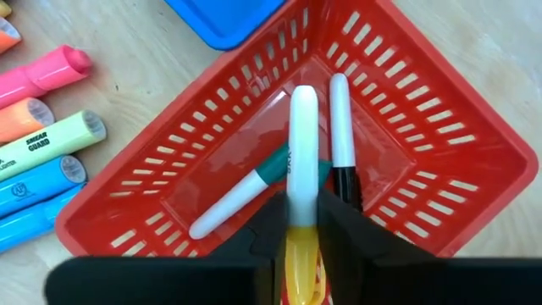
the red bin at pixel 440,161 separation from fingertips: 80 mm
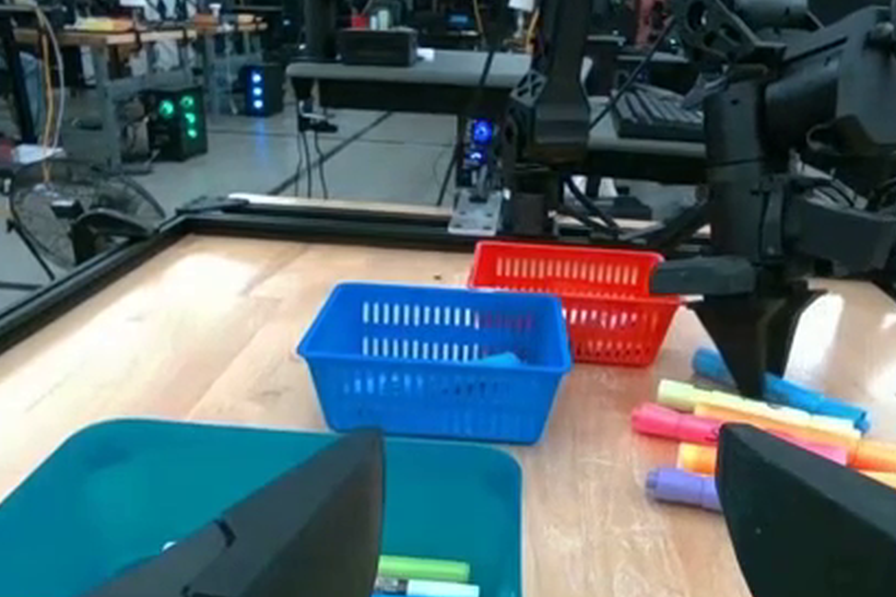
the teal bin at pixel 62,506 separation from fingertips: 260 mm
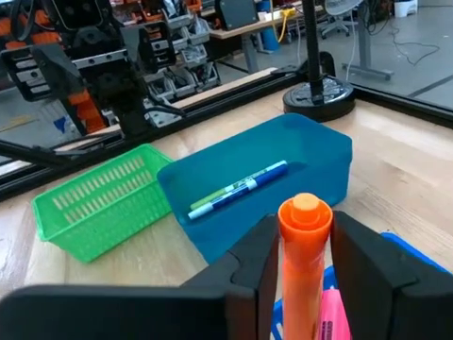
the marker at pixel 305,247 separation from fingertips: 9 mm
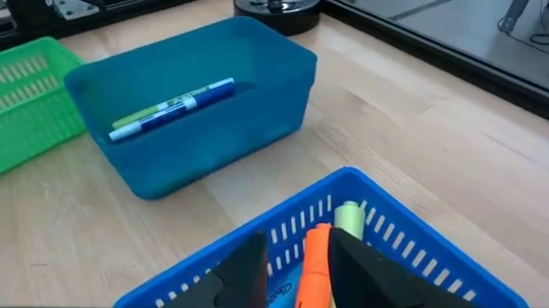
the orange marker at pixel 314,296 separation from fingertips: 73 mm
